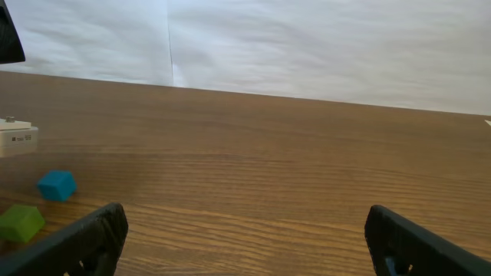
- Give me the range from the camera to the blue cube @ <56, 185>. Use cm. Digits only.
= 29.9
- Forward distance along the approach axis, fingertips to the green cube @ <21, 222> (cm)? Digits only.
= 10.6
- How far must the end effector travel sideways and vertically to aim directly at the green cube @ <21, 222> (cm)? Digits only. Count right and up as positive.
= -22.9, -12.0
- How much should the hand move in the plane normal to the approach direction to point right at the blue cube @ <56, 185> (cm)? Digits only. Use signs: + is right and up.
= -22.9, -11.5
